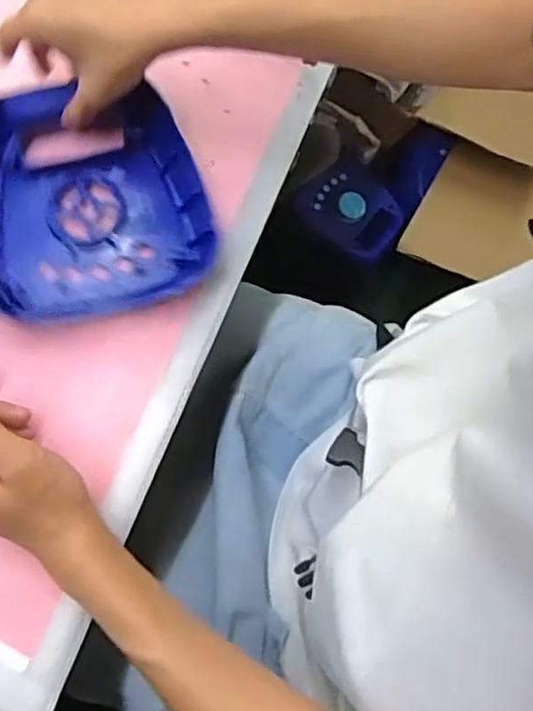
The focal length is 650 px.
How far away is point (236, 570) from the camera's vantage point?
1.801 feet

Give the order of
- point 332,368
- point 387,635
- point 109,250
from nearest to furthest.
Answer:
point 387,635 → point 109,250 → point 332,368

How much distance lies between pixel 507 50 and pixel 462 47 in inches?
0.94

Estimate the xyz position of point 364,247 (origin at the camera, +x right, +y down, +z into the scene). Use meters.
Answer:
(0.150, -0.188, 1.107)

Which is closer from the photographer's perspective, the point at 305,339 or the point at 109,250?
the point at 109,250

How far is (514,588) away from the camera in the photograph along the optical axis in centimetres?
34.7

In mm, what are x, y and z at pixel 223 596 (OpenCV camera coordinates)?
(-40, 179, 536)

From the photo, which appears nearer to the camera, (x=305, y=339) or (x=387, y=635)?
(x=387, y=635)

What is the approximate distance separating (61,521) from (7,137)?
26.8cm

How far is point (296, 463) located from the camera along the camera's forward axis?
0.604 metres

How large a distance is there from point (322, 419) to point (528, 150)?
62.5cm

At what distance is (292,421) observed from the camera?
612 mm

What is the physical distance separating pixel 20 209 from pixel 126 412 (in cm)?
16.4

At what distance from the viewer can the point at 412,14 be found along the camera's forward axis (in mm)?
372

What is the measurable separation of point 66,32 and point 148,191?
12.7 centimetres

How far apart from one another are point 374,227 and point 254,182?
651 millimetres

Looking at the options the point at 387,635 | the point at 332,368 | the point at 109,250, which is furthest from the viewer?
the point at 332,368

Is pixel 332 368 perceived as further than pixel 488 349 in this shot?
Yes

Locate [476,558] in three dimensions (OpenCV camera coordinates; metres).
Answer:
(0.101, 0.099, 0.385)

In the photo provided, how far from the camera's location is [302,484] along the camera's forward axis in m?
0.596

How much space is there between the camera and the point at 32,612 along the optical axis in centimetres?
40.2

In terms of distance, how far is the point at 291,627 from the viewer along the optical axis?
1.865ft

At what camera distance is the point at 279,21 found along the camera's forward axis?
1.211ft
